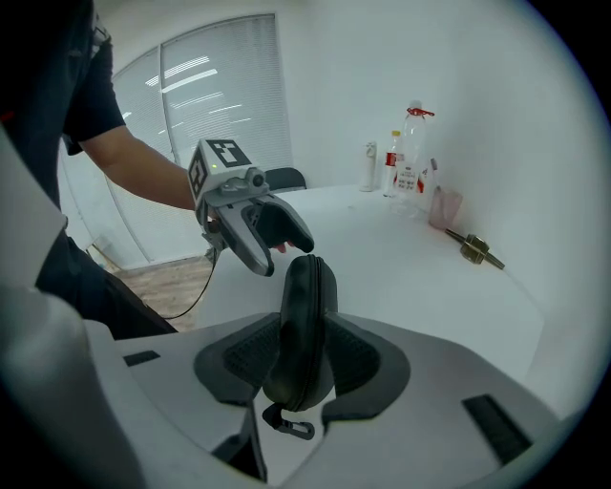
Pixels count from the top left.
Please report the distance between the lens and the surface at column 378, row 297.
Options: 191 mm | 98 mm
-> 191 mm
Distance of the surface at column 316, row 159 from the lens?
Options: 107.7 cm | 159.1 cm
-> 107.7 cm
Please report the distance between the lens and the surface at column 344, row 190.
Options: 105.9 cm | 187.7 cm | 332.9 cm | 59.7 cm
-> 59.7 cm
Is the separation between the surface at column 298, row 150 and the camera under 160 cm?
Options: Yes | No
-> Yes
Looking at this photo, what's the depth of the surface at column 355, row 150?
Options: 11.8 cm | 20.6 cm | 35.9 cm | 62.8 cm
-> 62.8 cm
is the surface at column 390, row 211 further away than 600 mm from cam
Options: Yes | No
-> No
